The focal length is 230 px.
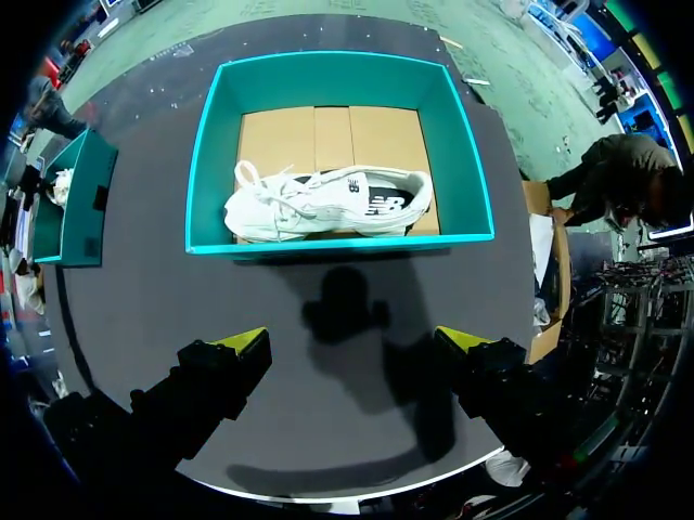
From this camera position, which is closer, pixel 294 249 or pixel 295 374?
pixel 294 249

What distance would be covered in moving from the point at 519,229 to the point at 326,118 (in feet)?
1.553

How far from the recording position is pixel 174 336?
313 mm

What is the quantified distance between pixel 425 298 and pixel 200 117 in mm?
586

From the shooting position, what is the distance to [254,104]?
341mm

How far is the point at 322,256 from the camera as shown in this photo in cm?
36.0

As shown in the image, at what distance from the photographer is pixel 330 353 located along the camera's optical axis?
0.348 meters

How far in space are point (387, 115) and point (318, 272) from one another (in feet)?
1.066

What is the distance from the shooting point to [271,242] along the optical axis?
294mm

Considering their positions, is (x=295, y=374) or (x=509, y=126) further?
(x=509, y=126)

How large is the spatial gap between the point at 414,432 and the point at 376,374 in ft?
0.610

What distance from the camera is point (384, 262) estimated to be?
37.3cm

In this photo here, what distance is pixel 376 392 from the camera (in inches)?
13.81

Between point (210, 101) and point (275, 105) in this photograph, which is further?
point (275, 105)

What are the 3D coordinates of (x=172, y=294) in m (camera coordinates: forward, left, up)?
(0.321, 0.327, -0.081)

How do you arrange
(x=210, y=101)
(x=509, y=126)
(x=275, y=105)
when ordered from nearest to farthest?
(x=210, y=101)
(x=275, y=105)
(x=509, y=126)

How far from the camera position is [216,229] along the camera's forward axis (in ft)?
0.912

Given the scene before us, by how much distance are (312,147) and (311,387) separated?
41.4 centimetres

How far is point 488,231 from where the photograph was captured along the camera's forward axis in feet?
0.837

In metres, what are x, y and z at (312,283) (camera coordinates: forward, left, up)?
(0.356, 0.062, -0.053)

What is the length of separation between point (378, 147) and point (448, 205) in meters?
0.159

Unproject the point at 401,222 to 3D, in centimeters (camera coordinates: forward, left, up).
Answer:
(28.5, -6.3, 3.4)

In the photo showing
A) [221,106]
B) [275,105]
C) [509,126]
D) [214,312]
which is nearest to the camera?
[221,106]
